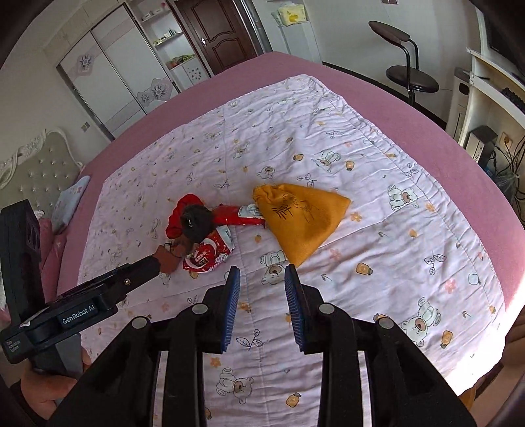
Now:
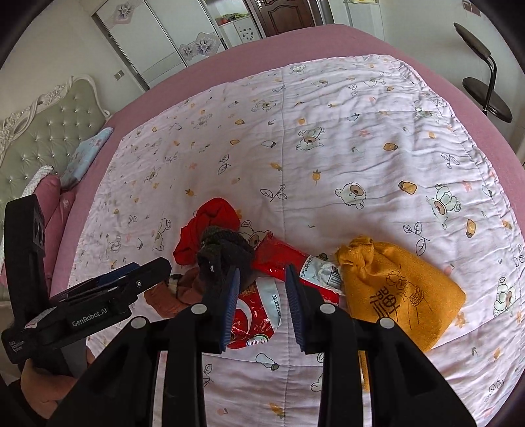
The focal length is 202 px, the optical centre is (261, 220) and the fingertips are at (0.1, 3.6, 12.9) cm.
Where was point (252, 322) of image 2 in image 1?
[216, 249]
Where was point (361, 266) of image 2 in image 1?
[265, 196]
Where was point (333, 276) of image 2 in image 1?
[256, 210]
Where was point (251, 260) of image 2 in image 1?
[213, 218]
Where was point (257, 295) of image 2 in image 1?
[217, 233]
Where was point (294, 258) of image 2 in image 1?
[235, 210]
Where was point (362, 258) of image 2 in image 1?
[263, 191]
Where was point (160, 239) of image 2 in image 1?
[154, 231]
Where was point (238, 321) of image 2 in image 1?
[208, 251]
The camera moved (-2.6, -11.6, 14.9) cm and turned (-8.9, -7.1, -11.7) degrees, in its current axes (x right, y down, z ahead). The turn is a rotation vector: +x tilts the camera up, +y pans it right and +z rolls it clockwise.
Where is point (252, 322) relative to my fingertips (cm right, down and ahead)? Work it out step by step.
Match in image 1: (216, 249)
Lens distortion: too large to triangulate
Depth ≈ 18.0 cm
Right of the camera ≈ -0.9 cm
Down from the camera ≈ 10.0 cm
Offset = (right, down, depth) - fingertips = (-0.9, 10.0, 18.0) - (0.1, 3.6, 12.9) = (-1.0, 6.4, 5.1) cm
Between the fingers? no
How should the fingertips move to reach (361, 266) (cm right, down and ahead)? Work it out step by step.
Match in image 1: (265, 196)
Lens distortion: large, but it has little effect on this depth
Without the rotation = (265, 196) rotated by (8.9, 7.1, 11.7) degrees = (299, 167)
Shift in y = 167 - 266 = -99 px
Pixels from centre = 167 - 220 = -53 px
Depth = (focal length * move down - pixels from centre * move ahead) / shift = (202 * (-11.6) - (-53) * 14.9) / (-99) = (-2343.2 - (-789.7)) / (-99) = -1553.5 / (-99) = 15.7 cm
Right of the camera ≈ 8.7 cm
Down from the camera ≈ 4.0 cm
Offset = (right, down, depth) - fingertips = (8.7, 4.0, 15.7) - (0.1, 3.6, 12.9) = (8.6, 0.4, 2.8) cm
Between the fingers? no
